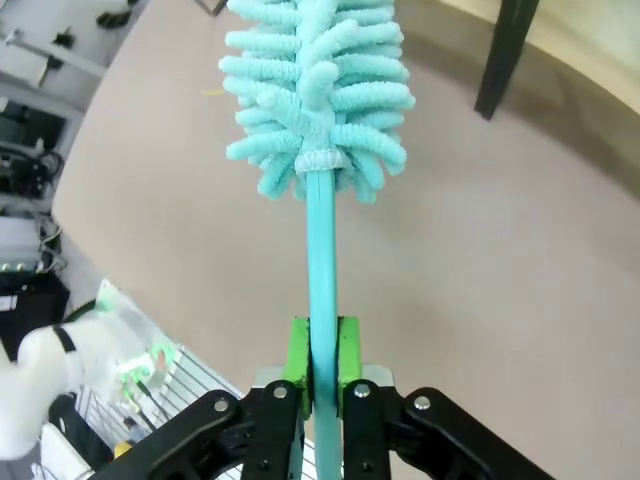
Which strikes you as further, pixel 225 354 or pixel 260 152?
pixel 225 354

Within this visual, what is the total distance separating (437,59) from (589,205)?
9.30 inches

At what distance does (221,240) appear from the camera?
0.439 meters

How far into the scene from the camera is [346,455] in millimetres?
78

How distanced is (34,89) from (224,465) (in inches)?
97.82

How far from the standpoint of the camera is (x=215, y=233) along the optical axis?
1.448ft

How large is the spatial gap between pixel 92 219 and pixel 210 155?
0.247 metres

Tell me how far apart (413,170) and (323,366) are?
0.297 metres

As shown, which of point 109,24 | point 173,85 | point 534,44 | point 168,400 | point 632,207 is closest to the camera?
point 534,44

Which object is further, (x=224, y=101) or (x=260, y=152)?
(x=224, y=101)

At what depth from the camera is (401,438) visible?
91mm

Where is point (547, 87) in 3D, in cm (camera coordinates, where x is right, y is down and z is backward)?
(25.8, -18.1, -32.6)

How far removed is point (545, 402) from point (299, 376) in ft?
1.190

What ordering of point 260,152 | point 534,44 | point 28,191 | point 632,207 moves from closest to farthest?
point 260,152 < point 534,44 < point 632,207 < point 28,191

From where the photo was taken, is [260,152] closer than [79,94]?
Yes

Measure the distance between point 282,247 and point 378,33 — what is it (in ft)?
1.059

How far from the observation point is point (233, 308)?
432mm

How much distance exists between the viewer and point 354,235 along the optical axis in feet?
1.285

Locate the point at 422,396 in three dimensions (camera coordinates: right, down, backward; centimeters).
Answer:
(3.0, 4.3, -9.6)

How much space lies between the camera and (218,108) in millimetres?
445

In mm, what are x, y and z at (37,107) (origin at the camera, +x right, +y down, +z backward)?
(-1379, -684, -1296)

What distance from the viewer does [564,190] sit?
1.063 ft

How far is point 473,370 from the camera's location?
0.351m
